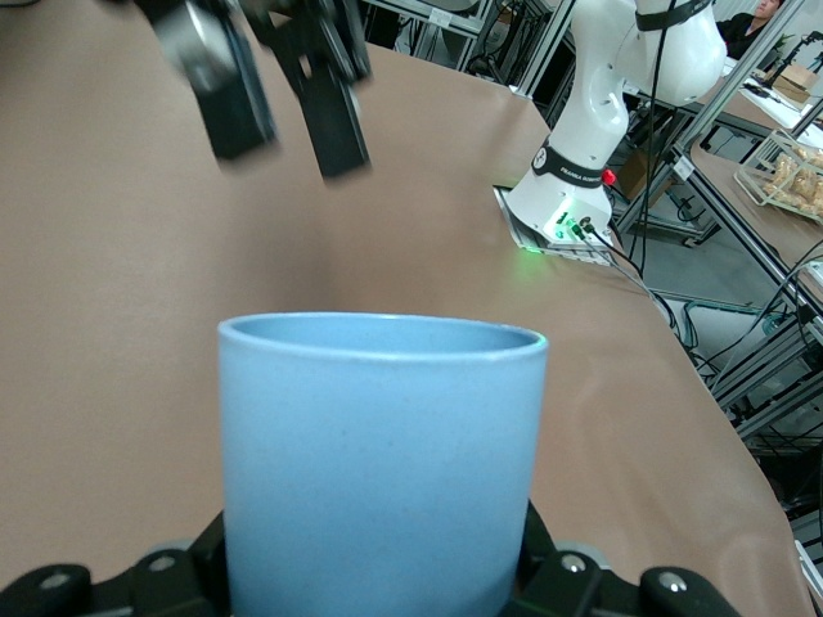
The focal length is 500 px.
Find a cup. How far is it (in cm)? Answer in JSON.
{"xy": [381, 431], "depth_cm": 8.9}
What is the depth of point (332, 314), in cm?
14.9
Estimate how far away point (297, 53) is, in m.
0.321
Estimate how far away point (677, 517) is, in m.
0.591
